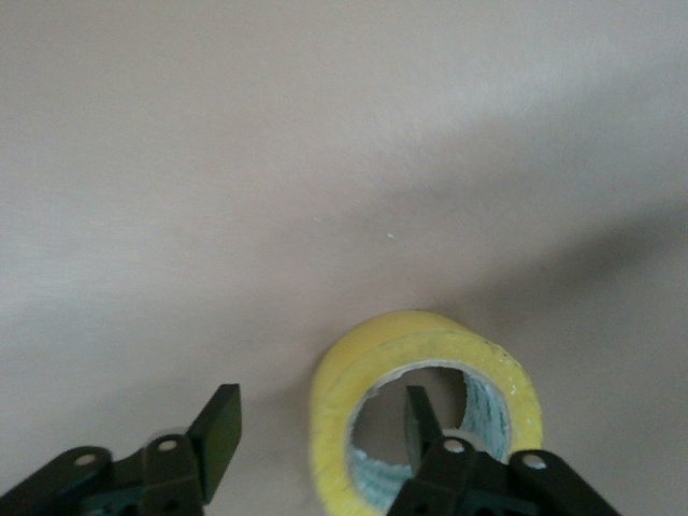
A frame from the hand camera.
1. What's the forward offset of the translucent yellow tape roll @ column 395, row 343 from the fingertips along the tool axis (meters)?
0.020
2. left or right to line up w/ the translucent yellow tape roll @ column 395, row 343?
right
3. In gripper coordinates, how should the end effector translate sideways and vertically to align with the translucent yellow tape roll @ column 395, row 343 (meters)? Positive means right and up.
0.031, 0.025
